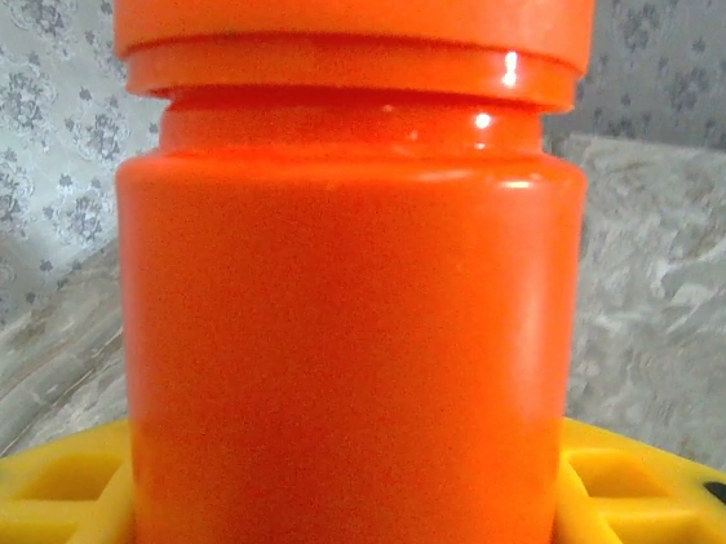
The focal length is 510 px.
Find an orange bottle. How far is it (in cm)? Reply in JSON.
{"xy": [350, 220], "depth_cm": 4.4}
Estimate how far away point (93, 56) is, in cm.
49.6
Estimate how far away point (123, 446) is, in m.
0.071
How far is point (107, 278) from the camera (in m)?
0.494
